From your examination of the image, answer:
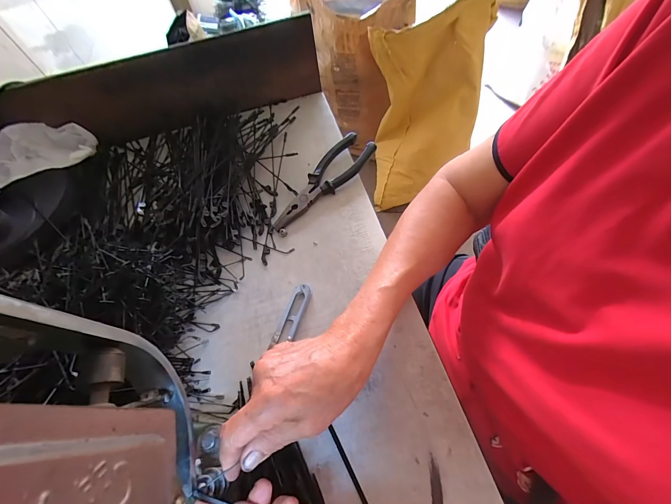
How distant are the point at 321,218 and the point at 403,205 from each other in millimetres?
944

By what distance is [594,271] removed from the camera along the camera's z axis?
0.649ft

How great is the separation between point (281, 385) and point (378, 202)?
1.117 m

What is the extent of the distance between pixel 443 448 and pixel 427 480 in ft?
0.094

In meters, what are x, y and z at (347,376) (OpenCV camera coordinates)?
(0.009, 0.092, 0.223)

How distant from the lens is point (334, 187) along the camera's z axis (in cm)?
40.6

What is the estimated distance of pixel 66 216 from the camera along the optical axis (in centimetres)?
40.5

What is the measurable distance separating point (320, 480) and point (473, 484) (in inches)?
5.08

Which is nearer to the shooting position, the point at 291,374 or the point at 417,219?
the point at 291,374

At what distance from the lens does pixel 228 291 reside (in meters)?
0.355

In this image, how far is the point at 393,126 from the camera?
1.133 meters

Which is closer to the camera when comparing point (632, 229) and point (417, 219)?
point (632, 229)

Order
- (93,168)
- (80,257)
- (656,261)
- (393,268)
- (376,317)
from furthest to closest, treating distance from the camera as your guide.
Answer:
(93,168) > (80,257) > (393,268) > (376,317) > (656,261)

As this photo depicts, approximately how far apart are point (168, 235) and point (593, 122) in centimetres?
43.1

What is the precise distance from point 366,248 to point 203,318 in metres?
0.206

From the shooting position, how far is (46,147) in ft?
1.438

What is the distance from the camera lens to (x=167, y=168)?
1.372 ft

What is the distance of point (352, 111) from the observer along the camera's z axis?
1.205 meters

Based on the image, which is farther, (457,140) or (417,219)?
(457,140)

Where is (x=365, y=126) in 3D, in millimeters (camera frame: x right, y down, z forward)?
(131, -539, 1297)

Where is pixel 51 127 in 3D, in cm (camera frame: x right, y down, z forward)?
(-41.5, -18.1, 43.9)

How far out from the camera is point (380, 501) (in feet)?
0.829

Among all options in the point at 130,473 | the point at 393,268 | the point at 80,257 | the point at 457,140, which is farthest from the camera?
the point at 457,140
